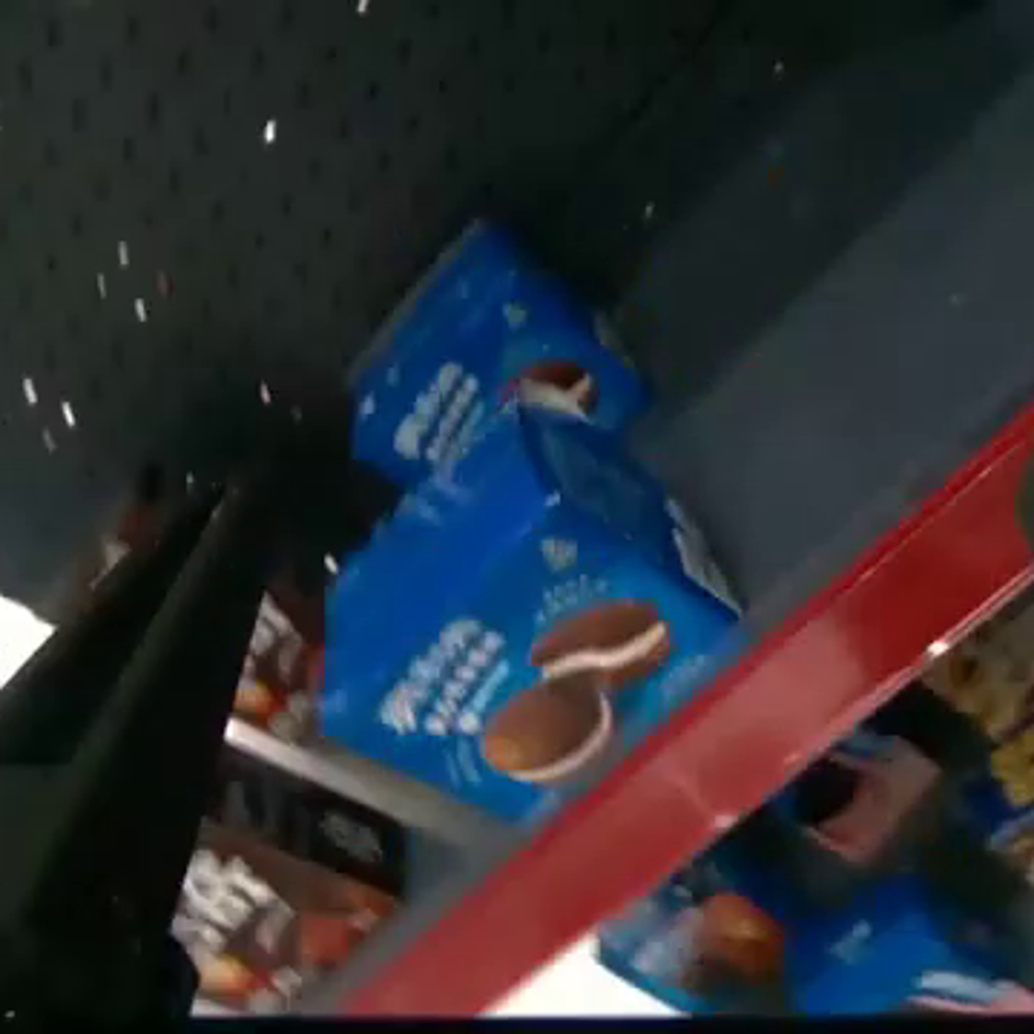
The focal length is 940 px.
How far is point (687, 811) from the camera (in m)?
0.324
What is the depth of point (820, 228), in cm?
40.6
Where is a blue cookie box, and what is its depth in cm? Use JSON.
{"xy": [492, 317], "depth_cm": 39.8}
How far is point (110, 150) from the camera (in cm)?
44.4
